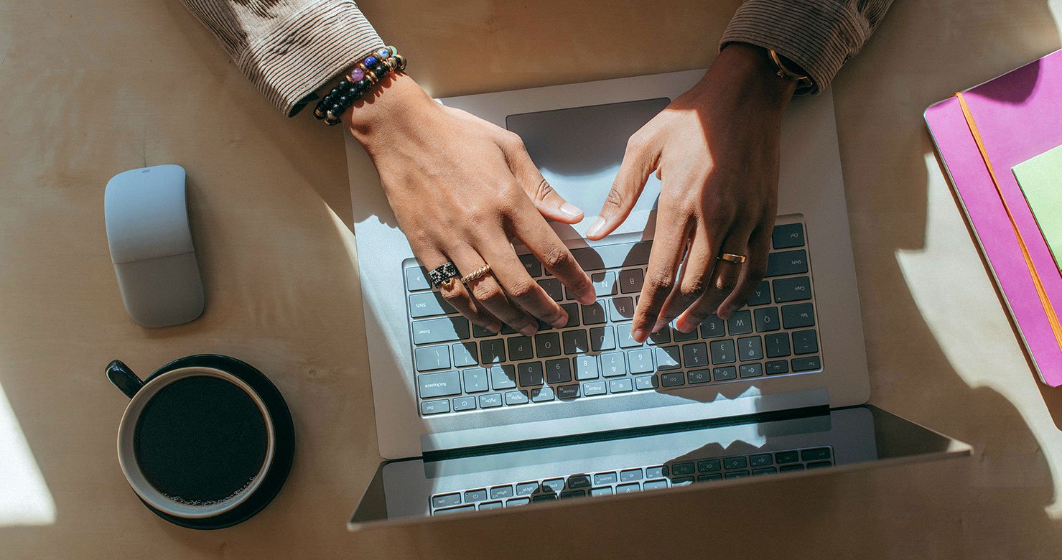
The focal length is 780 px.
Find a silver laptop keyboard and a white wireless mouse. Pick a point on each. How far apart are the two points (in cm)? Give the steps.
Silver laptop keyboard: at (609, 340), depth ≈ 51.8 cm
White wireless mouse: at (152, 245), depth ≈ 51.5 cm
Difference across the image ≈ 30.9 cm
Depth difference = 51.8 − 51.5 = 0.3 cm
Straight-line distance = √(difference across the image² + depth difference²) = √(30.9² + 0.3²) = 30.9 cm
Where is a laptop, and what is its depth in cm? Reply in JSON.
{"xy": [594, 363], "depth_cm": 51.7}
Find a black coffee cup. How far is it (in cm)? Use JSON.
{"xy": [204, 439], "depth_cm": 50.7}
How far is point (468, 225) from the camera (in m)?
0.508
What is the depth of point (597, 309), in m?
0.520
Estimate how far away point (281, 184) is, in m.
0.548
